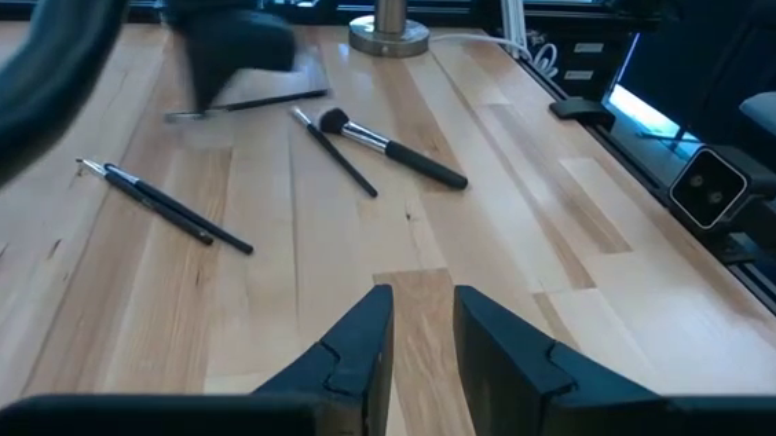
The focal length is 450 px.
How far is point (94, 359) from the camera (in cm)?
21.0
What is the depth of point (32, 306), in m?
0.229
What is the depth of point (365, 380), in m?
0.062
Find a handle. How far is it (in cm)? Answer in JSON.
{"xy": [399, 151], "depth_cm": 34.7}
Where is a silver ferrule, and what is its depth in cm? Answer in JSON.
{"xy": [297, 114], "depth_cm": 39.2}
